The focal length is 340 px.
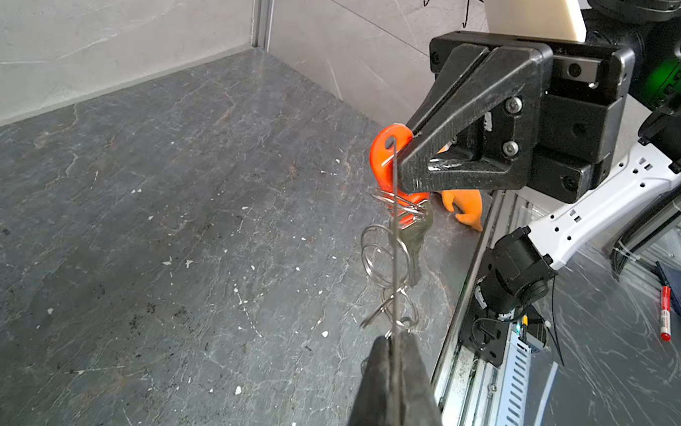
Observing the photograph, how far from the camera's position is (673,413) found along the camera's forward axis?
20.30 inches

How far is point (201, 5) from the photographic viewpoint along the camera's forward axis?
2.441 ft

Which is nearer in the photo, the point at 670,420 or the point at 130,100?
the point at 670,420

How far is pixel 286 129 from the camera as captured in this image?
72.2 cm

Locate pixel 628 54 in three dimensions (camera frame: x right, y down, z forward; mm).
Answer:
(124, -63, 121)

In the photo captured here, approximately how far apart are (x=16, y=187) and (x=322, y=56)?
2.043ft

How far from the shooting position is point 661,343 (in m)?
0.59

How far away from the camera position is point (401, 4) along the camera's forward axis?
688mm

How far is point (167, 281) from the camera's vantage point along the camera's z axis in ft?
1.61

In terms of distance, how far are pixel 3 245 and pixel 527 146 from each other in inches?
22.86

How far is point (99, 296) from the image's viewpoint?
0.46m

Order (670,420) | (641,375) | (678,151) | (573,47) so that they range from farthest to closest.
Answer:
(641,375) > (670,420) > (678,151) > (573,47)

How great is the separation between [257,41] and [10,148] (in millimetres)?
561

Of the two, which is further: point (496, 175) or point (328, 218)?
point (328, 218)

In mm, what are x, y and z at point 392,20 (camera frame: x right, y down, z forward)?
(118, -411, 719)

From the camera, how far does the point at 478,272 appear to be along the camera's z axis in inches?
23.67

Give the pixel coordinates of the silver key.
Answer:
(416, 242)

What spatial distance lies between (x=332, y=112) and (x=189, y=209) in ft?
1.26
